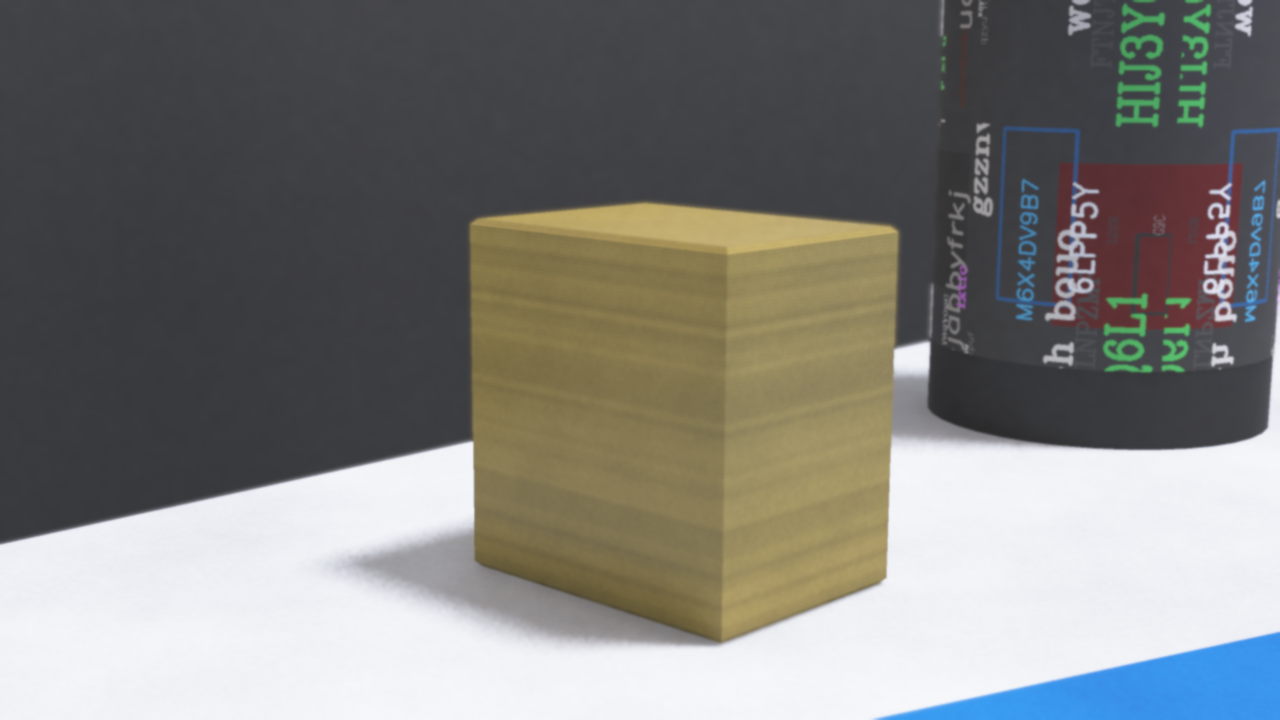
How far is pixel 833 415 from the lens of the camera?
224 millimetres

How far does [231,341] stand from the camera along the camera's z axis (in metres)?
0.480

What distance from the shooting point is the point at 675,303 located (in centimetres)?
21.1

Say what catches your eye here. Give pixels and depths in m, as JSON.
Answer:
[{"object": "block", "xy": [684, 409], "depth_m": 0.213}]

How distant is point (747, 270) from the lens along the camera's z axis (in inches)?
8.17

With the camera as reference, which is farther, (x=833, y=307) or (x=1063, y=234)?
(x=1063, y=234)

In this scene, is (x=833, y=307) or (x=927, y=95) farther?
(x=927, y=95)

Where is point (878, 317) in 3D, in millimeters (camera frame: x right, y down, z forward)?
(32, -6, 229)

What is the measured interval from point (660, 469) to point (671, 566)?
13 mm

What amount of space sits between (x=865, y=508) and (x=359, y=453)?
12.19 inches

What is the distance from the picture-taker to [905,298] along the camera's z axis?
2.372ft

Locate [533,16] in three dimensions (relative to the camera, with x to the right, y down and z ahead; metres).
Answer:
(-0.034, -0.111, 0.547)

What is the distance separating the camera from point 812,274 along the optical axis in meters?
0.217

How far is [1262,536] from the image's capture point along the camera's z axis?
0.862 feet

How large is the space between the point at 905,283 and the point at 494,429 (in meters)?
0.503

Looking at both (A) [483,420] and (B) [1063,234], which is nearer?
(A) [483,420]

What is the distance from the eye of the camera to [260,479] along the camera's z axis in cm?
49.4

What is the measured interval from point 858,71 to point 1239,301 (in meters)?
0.376
